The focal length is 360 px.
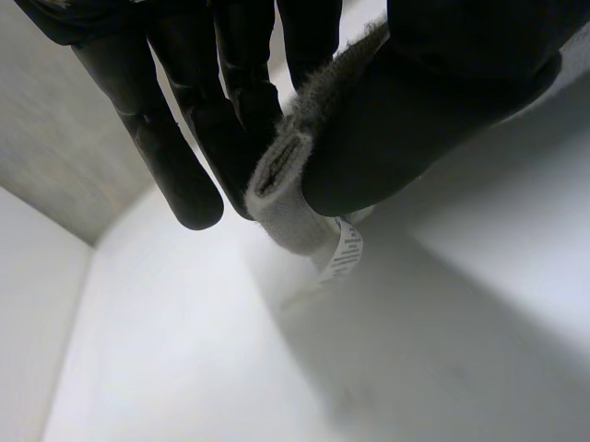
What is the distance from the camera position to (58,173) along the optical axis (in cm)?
58.5

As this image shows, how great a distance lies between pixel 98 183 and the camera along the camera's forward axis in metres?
0.611

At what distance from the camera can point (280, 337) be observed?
22.9cm

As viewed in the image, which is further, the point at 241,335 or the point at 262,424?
the point at 241,335

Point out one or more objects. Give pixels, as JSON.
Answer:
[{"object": "small white label", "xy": [344, 256]}]

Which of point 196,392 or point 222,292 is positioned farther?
point 222,292

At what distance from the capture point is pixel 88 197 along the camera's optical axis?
615mm

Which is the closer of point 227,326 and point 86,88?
point 227,326

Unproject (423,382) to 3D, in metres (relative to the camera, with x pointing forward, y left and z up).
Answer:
(0.167, -0.059, -0.074)

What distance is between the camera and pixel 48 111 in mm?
546

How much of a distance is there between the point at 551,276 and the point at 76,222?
0.677m

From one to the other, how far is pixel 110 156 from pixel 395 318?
1.866 feet

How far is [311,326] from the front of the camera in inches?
8.70

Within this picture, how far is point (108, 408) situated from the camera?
28.6 centimetres

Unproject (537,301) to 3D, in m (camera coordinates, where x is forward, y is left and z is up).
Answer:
(0.161, -0.109, -0.035)

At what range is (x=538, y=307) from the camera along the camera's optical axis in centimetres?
16.0

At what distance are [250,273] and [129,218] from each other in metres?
0.402
